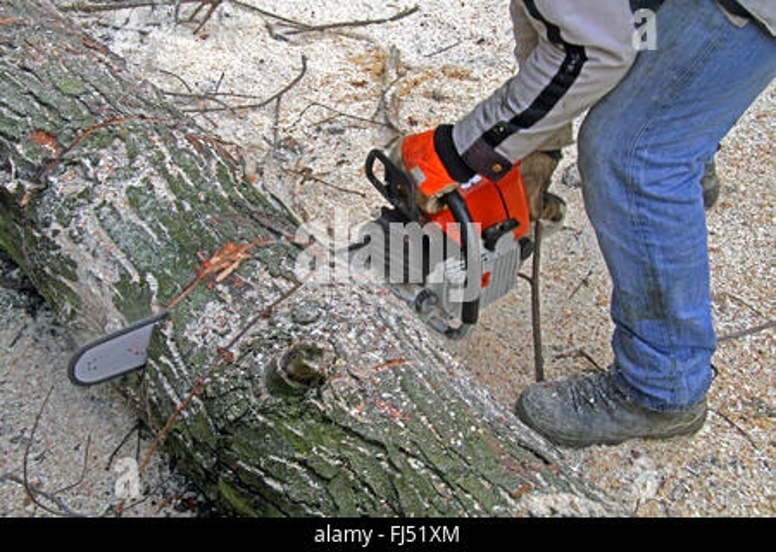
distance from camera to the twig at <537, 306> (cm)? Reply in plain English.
The camera sees the twig at <537, 306> at a depth of 178.4cm.
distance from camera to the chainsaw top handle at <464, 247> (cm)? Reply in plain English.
The camera sees the chainsaw top handle at <464, 247> at a depth of 157.8cm.
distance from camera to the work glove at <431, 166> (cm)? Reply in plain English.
The camera sees the work glove at <431, 166> at a depth of 153.2cm.
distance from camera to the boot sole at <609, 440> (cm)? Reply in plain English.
The camera sees the boot sole at <609, 440> at a depth of 167.5cm.
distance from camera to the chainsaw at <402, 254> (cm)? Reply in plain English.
The camera sees the chainsaw at <402, 254> at a depth of 165.8cm.
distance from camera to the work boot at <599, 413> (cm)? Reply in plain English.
The camera sees the work boot at <599, 413> at a depth of 166.3cm.
